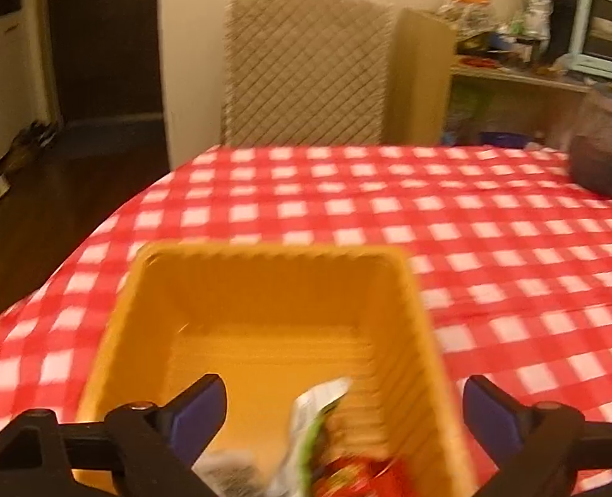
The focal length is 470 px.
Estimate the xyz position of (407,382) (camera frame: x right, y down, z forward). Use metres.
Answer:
(0.064, 0.086, 0.288)

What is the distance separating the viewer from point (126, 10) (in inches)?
100.46

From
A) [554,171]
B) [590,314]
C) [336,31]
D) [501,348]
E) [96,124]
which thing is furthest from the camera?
[96,124]

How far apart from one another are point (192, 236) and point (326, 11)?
874mm

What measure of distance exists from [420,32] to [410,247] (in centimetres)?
93.8

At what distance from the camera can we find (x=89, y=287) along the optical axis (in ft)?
1.367

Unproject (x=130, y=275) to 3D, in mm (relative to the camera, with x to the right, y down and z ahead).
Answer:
(-130, 19, 331)

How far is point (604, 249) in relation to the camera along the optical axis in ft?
1.630

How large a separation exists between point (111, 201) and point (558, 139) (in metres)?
1.878

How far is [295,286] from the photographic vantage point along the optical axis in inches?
14.59

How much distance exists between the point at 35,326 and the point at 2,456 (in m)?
0.357

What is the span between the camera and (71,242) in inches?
70.45

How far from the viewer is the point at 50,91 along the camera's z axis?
2709 millimetres

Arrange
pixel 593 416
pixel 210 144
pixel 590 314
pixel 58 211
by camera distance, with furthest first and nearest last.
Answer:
pixel 58 211
pixel 210 144
pixel 590 314
pixel 593 416

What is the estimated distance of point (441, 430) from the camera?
0.234 metres

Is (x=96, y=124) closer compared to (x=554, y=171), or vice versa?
(x=554, y=171)

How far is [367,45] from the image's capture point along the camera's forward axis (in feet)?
3.806

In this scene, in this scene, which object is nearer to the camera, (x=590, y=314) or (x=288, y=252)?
(x=288, y=252)

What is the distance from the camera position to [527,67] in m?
1.134

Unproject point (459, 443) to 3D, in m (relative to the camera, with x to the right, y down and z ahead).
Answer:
(0.080, 0.103, 0.224)

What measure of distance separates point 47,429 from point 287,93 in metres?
1.196

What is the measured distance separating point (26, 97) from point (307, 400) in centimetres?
306.7

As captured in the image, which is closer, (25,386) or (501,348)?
(25,386)
